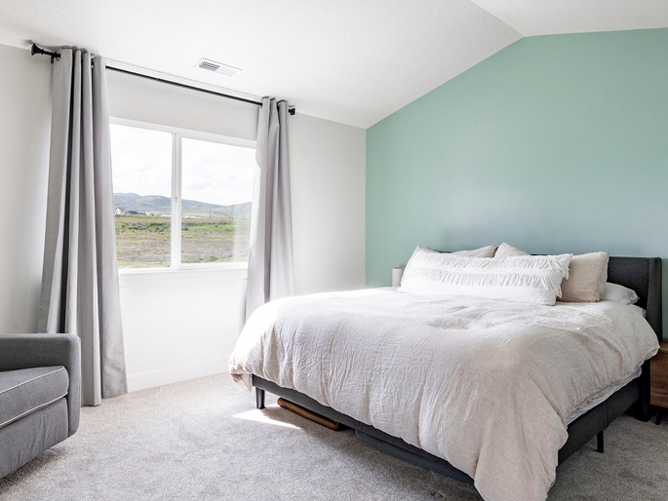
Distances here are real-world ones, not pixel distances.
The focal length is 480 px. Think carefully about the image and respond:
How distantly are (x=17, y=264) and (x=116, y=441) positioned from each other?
1314mm

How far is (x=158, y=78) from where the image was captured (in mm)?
3523

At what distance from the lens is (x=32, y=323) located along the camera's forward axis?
3053 millimetres

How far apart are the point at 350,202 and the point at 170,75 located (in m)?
2.15

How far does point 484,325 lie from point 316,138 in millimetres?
2910

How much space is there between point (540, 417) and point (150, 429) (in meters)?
2.12

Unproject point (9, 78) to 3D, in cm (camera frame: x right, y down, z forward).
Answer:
(-203, -108, 295)

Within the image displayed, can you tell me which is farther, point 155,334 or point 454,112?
point 454,112

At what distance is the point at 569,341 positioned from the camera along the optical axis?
2.02 metres

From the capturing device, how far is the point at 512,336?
6.17ft

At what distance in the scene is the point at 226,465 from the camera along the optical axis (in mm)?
2296

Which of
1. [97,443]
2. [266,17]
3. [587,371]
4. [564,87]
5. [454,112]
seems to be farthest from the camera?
[454,112]

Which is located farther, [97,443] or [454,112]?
[454,112]

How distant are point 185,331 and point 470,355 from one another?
2.59 meters

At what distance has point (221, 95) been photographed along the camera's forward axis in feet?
12.9

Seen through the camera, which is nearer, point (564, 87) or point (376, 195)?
point (564, 87)

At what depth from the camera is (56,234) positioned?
2.97m

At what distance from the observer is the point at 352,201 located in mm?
4986

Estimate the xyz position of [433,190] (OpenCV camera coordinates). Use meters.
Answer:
(0.92, -0.56, 4.43)

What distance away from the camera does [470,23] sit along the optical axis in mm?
3443

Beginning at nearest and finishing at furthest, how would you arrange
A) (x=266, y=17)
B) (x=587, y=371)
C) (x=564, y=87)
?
(x=587, y=371)
(x=266, y=17)
(x=564, y=87)

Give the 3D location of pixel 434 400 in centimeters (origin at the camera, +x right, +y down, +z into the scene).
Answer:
(39, 58, 184)

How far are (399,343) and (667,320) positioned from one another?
2174 mm
